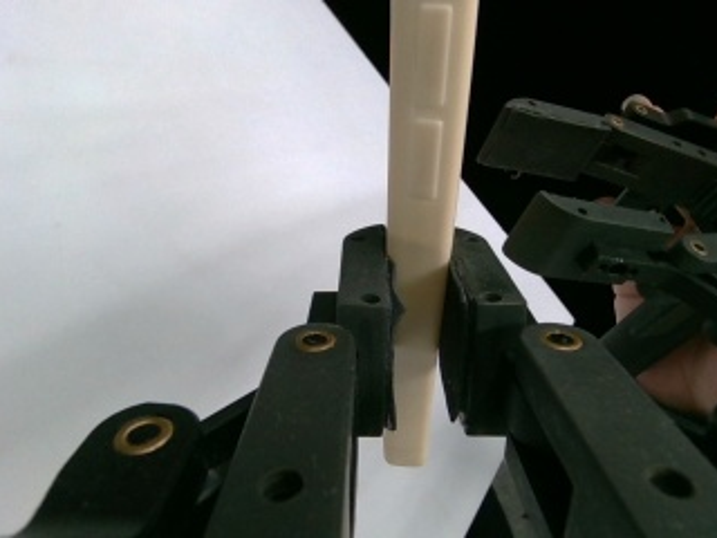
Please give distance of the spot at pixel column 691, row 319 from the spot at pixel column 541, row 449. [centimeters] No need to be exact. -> It comes to 15 cm.
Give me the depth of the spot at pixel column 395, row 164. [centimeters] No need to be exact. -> That's 9 cm.
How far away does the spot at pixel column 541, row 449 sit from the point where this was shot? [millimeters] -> I'd estimate 72 mm.
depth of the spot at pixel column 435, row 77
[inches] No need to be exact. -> It's roughly 3 in from the lens.
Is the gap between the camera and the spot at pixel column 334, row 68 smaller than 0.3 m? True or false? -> false
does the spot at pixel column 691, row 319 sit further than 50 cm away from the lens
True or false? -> false
